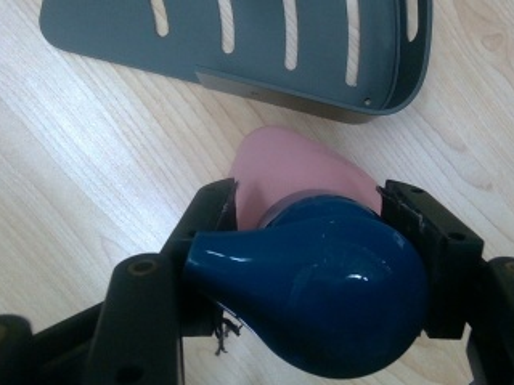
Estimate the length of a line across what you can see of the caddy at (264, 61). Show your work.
Physical span ≈ 18.7 cm
Edge pixels: (108, 61), (428, 61)
Span in the image = 428 − 108 = 320 px
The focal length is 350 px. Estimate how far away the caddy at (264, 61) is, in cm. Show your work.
Distance = focal length × physical span ÷ span in the image = 350 × 18.7 ÷ 320 = 20.5 cm
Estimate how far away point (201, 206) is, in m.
0.094
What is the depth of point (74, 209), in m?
0.219
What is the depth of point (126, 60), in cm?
21.3
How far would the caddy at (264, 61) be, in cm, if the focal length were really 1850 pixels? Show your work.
Distance = focal length × physical span ÷ span in the image = 1850 × 18.7 ÷ 320 = 108.1 cm
